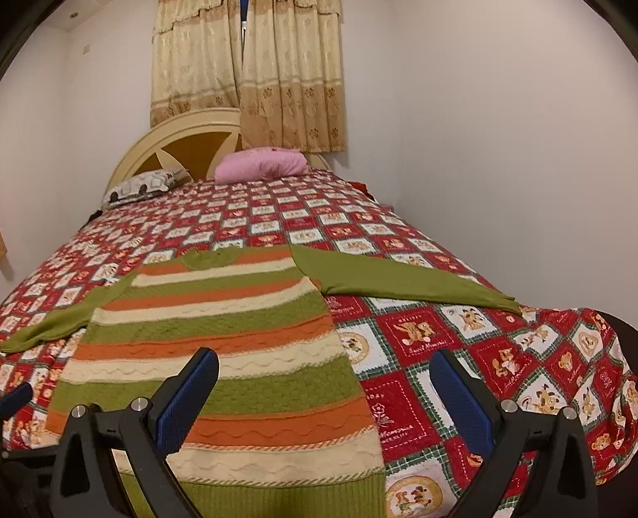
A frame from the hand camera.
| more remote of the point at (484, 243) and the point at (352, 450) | the point at (484, 243) |
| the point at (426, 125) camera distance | 1524 mm |
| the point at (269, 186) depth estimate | 1200 mm |
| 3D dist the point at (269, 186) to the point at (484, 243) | 1208 mm |
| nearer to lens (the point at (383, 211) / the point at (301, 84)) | the point at (383, 211) |
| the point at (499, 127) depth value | 927 mm |
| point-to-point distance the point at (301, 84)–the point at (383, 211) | 1341 mm |
